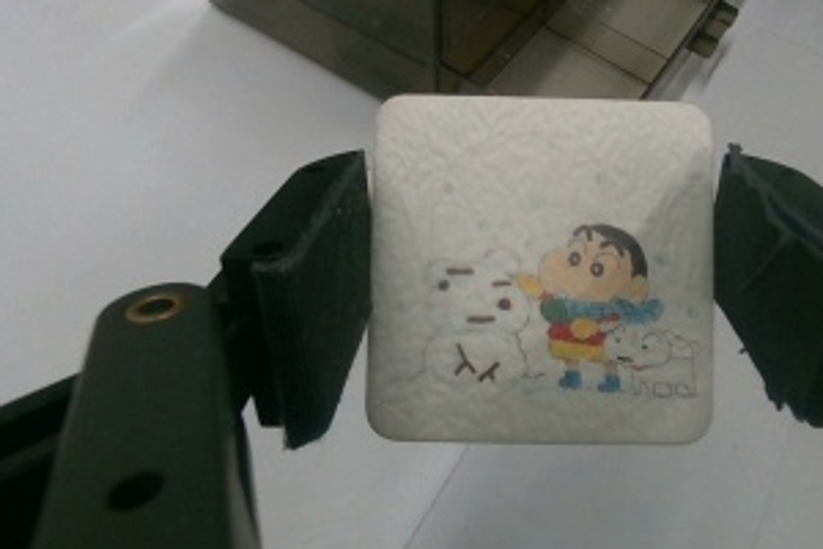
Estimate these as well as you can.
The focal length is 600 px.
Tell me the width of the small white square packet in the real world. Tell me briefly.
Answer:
The small white square packet: about 2.0 inches.
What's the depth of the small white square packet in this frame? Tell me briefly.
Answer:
It's roughly 3.5 inches from the lens.
